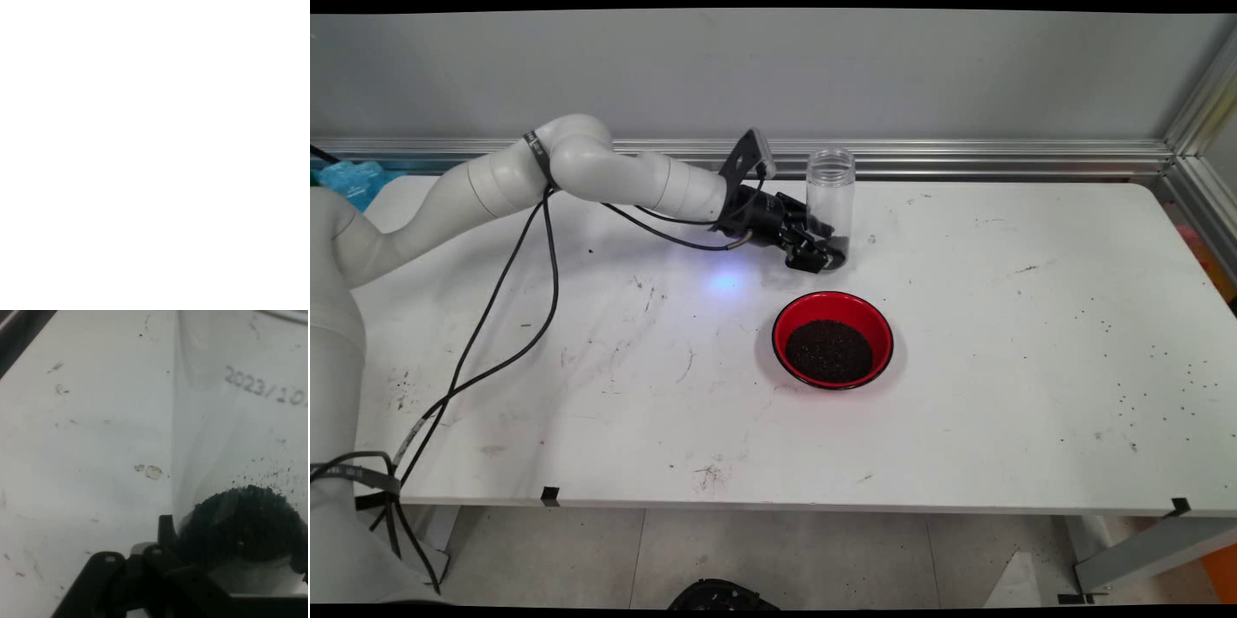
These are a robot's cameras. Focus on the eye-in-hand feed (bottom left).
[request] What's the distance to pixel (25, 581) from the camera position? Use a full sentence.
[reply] The range from the camera to pixel (25, 581) is 22.3 centimetres.
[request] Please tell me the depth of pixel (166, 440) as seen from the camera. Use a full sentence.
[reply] In this image, the depth of pixel (166, 440) is roughly 30.4 centimetres.
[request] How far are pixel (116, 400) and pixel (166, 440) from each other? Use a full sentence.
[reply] Between pixel (116, 400) and pixel (166, 440), the distance is 6.5 centimetres.
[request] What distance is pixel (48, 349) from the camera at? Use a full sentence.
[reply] Pixel (48, 349) is at a depth of 39.4 centimetres.
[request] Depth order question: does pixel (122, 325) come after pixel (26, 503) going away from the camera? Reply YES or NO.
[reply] YES.
